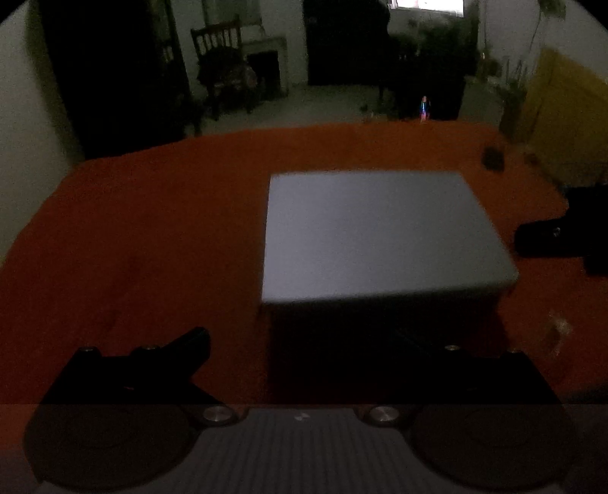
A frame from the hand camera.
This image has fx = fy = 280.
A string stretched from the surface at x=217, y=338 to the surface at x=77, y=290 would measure 37.3 centimetres.
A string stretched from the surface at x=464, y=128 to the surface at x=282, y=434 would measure 115.0 centimetres.
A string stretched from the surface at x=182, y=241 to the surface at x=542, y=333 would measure 71.7 centimetres.
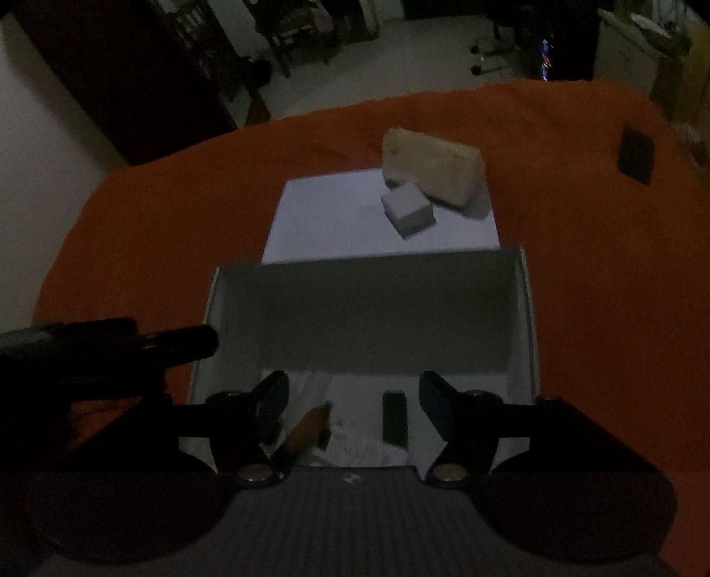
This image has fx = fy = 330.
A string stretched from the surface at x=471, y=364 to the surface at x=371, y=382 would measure 13.0 centimetres.
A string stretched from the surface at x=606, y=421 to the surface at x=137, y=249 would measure 100.5 centimetres.
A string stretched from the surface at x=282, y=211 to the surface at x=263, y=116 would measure 142.9 centimetres.
